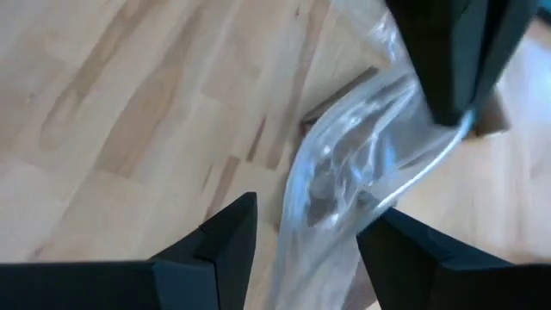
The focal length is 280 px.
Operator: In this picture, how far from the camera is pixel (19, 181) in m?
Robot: 0.19
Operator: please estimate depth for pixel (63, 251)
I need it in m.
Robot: 0.18
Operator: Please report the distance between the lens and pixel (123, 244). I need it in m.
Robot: 0.19
